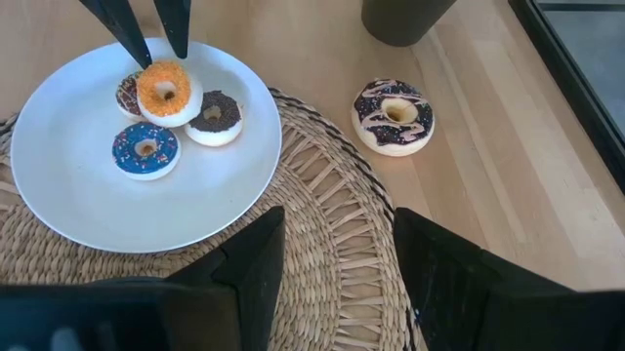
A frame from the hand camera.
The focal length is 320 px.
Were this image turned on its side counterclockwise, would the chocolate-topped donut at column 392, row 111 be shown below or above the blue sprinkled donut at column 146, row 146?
Above.
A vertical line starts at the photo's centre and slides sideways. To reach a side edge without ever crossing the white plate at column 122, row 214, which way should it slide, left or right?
Right.
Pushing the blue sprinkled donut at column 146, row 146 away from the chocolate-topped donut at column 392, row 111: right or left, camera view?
Left.
